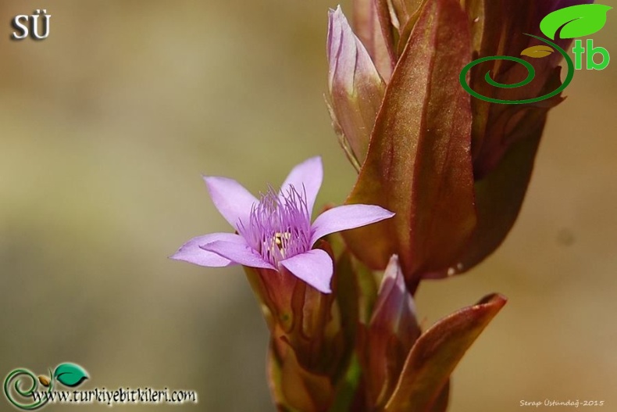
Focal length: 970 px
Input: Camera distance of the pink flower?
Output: 90 mm.
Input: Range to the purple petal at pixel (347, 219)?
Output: 85 mm.
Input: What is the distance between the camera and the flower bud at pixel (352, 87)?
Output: 87 mm.
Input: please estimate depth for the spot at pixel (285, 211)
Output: 91 mm.
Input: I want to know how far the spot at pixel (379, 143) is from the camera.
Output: 85 mm.
